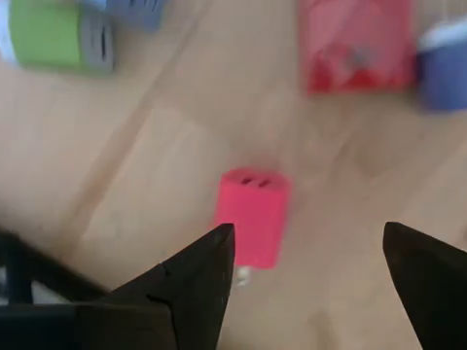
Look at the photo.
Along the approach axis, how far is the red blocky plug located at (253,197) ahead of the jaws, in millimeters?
I'd say 38 millimeters.
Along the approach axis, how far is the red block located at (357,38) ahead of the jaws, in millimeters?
I'd say 48 millimeters.
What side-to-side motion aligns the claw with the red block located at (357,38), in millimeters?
23 millimeters right, approximately.
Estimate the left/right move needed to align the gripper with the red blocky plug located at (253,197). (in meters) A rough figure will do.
0.02 meters left or so.
